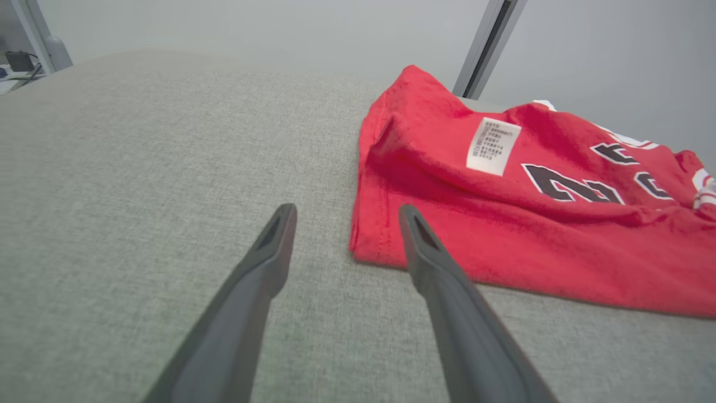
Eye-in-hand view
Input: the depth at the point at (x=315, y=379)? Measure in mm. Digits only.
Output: 107
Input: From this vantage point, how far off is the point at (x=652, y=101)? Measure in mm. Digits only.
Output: 622
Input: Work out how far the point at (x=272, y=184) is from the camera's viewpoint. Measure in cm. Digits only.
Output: 17.7
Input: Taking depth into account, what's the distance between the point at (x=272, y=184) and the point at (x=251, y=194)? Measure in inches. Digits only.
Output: 0.6
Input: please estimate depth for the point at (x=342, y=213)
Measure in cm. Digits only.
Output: 16.7
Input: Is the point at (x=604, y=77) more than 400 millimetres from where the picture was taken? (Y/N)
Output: Y.
